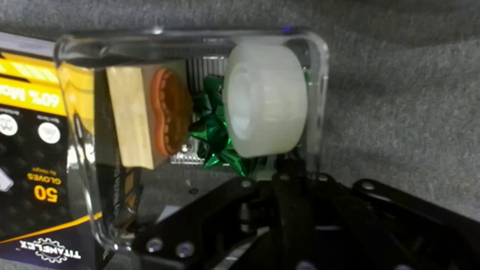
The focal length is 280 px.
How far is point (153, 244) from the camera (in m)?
0.084
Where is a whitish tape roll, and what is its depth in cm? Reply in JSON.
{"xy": [264, 93], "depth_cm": 10.9}
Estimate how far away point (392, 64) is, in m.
0.165
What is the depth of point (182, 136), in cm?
16.2
